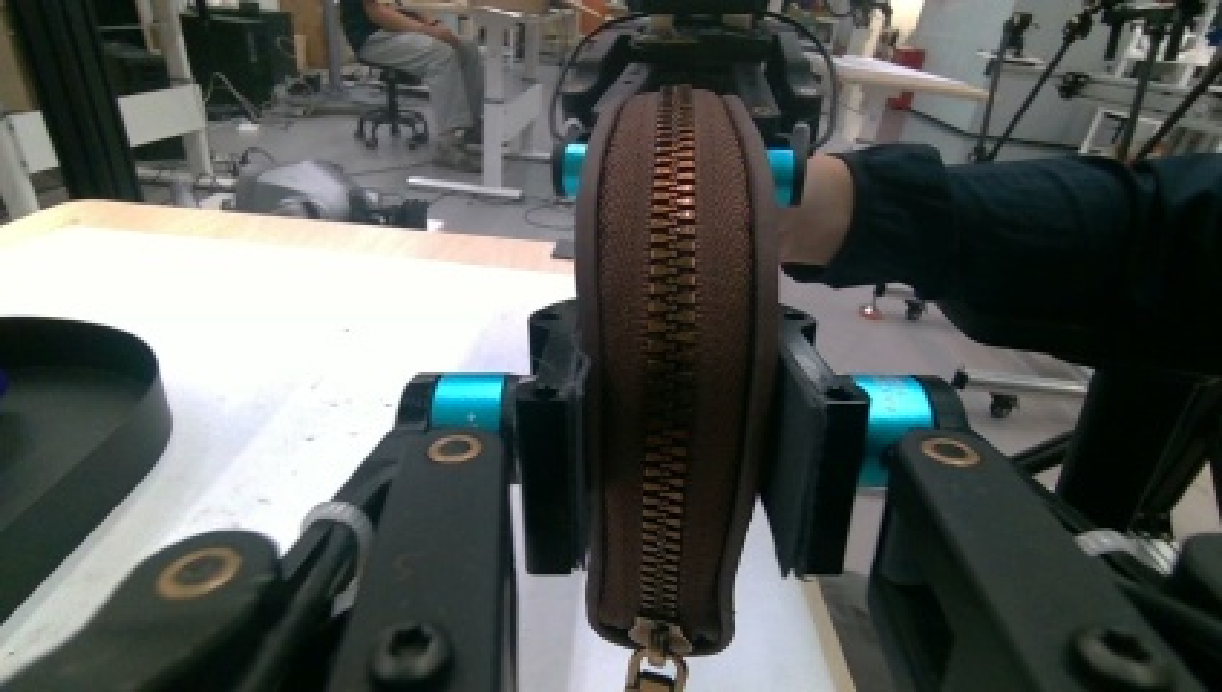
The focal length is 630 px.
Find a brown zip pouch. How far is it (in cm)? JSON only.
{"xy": [675, 209], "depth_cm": 8.5}
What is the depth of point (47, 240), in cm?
45.2
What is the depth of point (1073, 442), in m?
0.47
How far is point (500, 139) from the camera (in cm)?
267.8
